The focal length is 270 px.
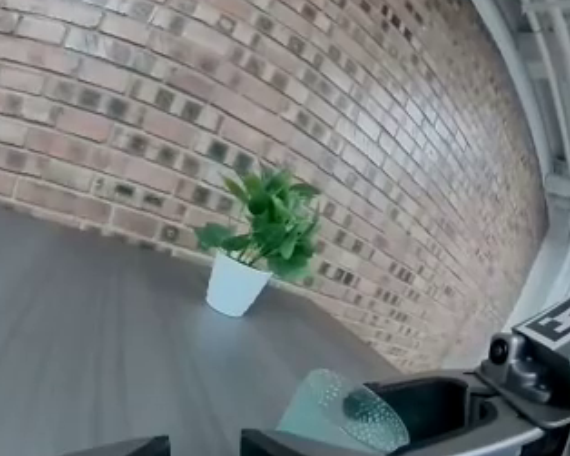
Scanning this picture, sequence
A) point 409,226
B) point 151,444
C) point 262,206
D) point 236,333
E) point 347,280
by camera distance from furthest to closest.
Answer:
1. point 409,226
2. point 347,280
3. point 262,206
4. point 236,333
5. point 151,444

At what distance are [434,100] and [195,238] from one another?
1.073m

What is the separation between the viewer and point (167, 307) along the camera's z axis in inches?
14.56

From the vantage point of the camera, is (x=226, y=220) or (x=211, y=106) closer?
(x=211, y=106)

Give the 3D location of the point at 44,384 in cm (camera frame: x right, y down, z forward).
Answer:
(-17.7, 11.2, 13.0)

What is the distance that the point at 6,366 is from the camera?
0.120 meters

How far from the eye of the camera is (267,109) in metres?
0.733

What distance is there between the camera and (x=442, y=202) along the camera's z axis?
1.257m

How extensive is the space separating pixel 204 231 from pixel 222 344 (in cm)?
21.2

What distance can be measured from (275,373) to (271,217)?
23.9 centimetres

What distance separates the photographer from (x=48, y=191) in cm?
48.0

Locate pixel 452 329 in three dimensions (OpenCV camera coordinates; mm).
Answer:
(1199, 636, 1776)

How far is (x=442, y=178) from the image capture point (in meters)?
1.218

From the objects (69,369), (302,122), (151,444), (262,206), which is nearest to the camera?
(151,444)

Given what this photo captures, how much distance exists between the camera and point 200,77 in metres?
0.624

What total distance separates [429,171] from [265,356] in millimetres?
1089

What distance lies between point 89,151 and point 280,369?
598 mm

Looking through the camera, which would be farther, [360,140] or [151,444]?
[360,140]

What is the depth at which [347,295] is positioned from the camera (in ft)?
3.502

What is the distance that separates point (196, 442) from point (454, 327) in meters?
2.113

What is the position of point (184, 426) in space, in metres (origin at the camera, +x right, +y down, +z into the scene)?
(-0.075, 0.160, 0.173)

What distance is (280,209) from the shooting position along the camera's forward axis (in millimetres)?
427
